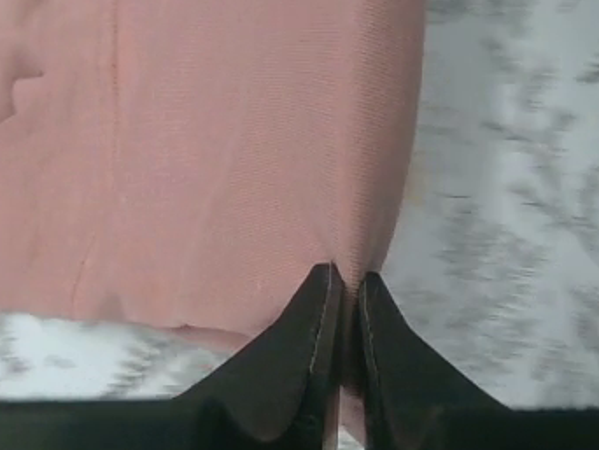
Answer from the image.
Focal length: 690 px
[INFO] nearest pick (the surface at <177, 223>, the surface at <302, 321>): The surface at <302, 321>
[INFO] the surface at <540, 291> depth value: 25.6 cm
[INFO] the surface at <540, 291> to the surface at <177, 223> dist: 13.8 cm
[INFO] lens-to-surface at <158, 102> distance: 25.9 cm
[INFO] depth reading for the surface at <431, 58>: 26.5 cm
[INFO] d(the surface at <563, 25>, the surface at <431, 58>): 5.2 cm
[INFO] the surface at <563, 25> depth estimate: 25.6 cm
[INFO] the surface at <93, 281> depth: 27.0 cm
